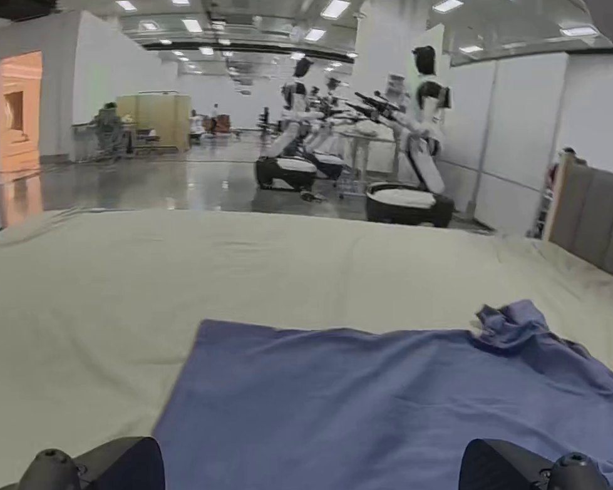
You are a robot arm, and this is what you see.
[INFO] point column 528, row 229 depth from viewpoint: 2.73 m
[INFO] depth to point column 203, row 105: 7.40 m
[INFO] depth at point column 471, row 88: 3.59 m
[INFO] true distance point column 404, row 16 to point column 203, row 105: 4.56 m
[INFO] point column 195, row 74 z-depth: 7.40 m
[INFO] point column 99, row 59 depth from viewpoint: 6.16 m
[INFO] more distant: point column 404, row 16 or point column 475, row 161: Point column 404, row 16
